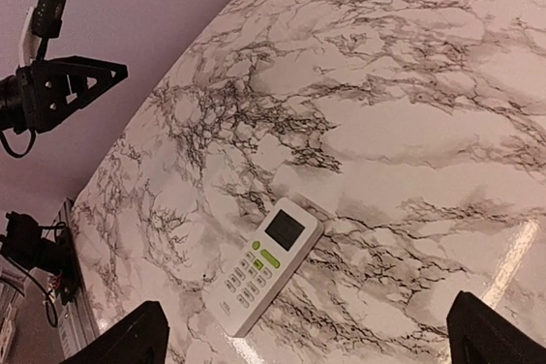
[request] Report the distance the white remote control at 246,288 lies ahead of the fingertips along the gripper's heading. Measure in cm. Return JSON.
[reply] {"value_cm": 13.9}
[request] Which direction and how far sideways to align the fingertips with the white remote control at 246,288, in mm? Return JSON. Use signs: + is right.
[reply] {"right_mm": -53}
